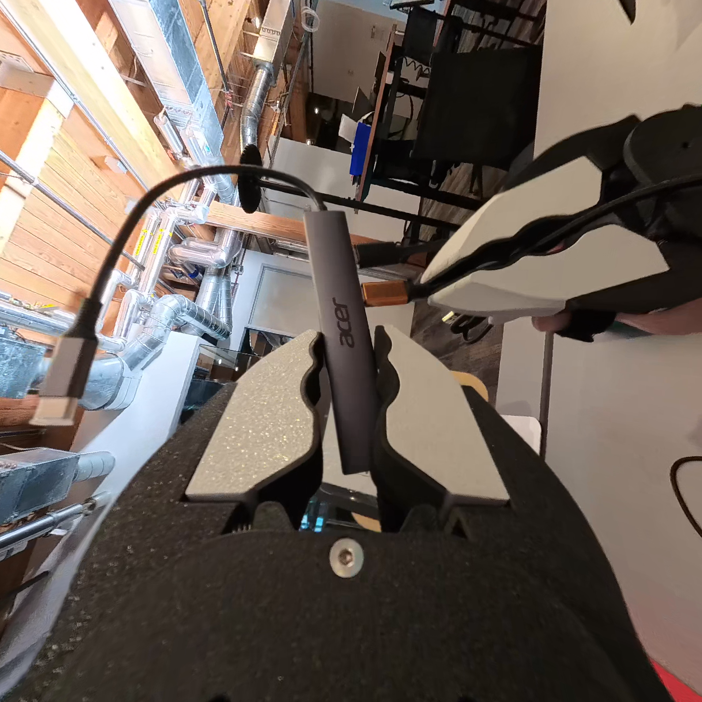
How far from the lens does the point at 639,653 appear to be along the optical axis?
43 millimetres

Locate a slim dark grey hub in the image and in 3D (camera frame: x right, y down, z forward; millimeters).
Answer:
(338, 289), at (-6, -27, 129)

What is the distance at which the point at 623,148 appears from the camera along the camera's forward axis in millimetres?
133

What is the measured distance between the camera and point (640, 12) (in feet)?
1.98

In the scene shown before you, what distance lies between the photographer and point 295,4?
4.08 meters

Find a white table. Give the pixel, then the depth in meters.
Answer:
[607, 418], 0.463 meters

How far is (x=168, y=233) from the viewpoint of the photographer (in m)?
2.71

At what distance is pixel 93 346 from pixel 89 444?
3.37 meters

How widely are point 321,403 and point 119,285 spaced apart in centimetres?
305.0

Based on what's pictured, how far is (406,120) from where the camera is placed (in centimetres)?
312.4

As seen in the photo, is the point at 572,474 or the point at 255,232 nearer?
the point at 572,474

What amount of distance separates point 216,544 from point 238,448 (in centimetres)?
2.4

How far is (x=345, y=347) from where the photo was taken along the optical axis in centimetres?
12.3

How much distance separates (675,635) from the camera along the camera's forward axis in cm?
33.1

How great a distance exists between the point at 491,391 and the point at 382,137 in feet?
6.59

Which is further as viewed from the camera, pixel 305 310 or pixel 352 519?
pixel 305 310

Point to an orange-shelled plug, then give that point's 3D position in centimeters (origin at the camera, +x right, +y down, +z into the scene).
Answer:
(385, 293), at (1.6, -2.7, 13.7)

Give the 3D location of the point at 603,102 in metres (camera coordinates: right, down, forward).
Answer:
(0.560, -0.550, 0.654)

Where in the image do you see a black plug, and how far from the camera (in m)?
(374, 253), 0.143 m

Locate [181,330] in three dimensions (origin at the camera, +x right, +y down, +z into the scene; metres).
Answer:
(-1.929, -0.232, 3.361)

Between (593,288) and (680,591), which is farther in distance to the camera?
(680,591)
